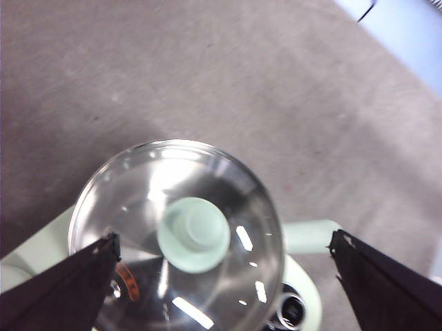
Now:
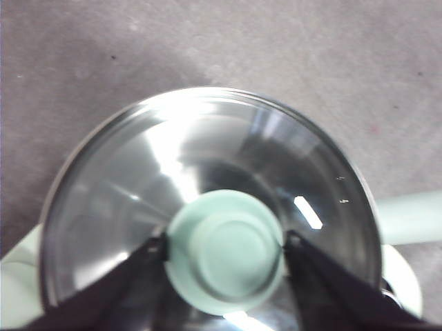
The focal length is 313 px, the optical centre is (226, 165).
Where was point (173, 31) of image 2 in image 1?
[145, 105]
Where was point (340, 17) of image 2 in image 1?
[264, 110]
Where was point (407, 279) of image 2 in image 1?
[311, 290]
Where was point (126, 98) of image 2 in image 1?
[104, 149]
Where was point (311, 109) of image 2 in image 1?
hidden
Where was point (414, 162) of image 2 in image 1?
[315, 213]
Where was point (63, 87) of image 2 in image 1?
[52, 136]
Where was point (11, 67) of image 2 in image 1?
[8, 116]
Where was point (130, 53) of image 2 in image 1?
[110, 116]
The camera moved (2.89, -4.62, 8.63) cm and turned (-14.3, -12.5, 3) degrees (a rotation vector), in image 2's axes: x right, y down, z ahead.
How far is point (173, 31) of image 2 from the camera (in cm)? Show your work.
Same point in image 1: (145, 105)
Lens distortion: small
Without the rotation = (145, 105) rotated by (14.3, 12.5, -3) degrees = (206, 24)
Shift in x = 206 - 173 = 33 px
Pixels from centre = 206 - 226 = -20 px
Depth = (focal length * move right - pixels from centre * move ahead) / shift = (313 * 2.89 - (-20) * 8.63) / 33 = (904.57 - (-172.6)) / 33 = 1077.17 / 33 = 32.6 cm
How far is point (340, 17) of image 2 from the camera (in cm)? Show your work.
Same point in image 1: (264, 110)
Lens distortion: small
Without the rotation = (264, 110) rotated by (14.3, 12.5, -3) degrees = (337, 14)
Shift in x = 337 - 340 = -3 px, too small to triangulate
Depth by eye ~ 34.7 cm
